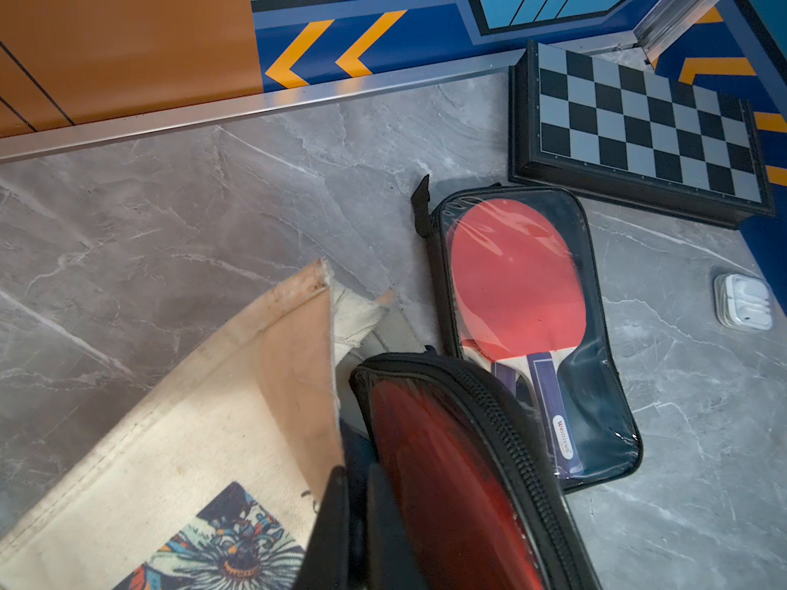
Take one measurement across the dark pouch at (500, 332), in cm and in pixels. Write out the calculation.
Physical size ≈ 17.3 cm
Opposite edges: (444, 346), (601, 307)
Apparent size = √((601 − 444)² + (346 − 307)²) = 162 px
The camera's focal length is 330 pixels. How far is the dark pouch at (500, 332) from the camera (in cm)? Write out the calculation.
Distance from the camera = focal length × physical size ÷ apparent size = 330 × 17.3 ÷ 162 = 35.2 cm
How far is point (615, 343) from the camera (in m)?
0.371
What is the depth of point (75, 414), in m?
0.278
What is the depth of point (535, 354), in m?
0.333
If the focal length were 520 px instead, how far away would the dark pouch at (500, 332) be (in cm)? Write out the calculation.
Distance from the camera = focal length × physical size ÷ apparent size = 520 × 17.3 ÷ 162 = 55.5 cm
